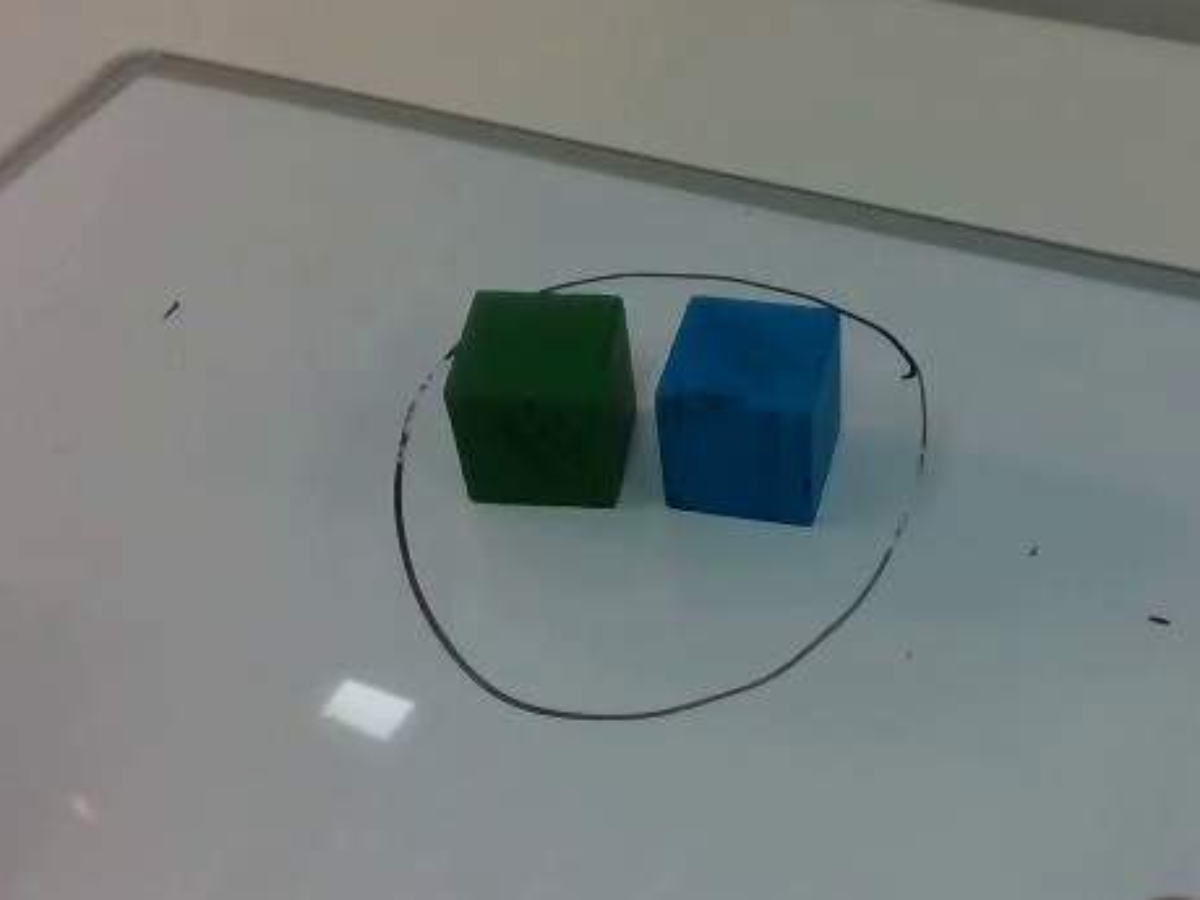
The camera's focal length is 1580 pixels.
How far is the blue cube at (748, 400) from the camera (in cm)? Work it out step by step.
Physical span ≈ 6.9 cm
Opposite edges: (734, 518), (761, 300)
Span in pixels = √((761 − 734)² + (518 − 300)²) = 220 px
Depth = focal length × physical span / span in pixels = 1580 × 6.9 / 220 = 49.6 cm
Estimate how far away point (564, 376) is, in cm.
47.9
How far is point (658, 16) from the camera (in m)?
0.727
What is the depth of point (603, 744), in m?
0.449
